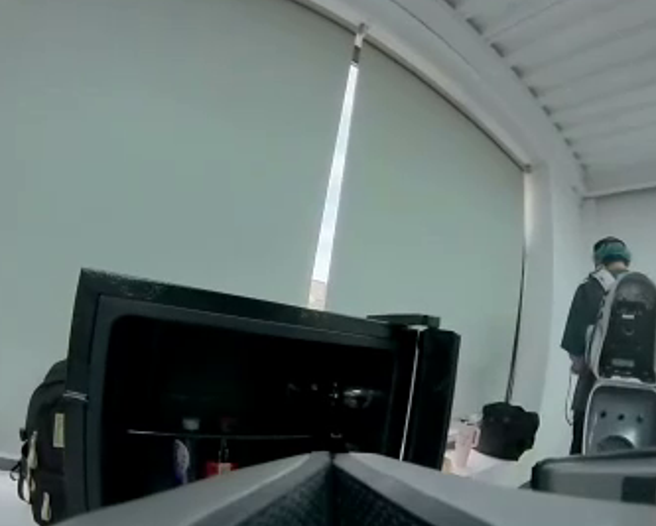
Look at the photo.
Judging by eye, the spot at [572, 205] is 8 feet from the camera.
Of the spot at [456, 223] and the spot at [150, 302], the one sitting further away is the spot at [456, 223].
In this image, the depth of the spot at [377, 101] is roughly 5 feet.
Checking the spot at [379, 113] against the spot at [473, 310], the farther from the camera turns out to be the spot at [473, 310].
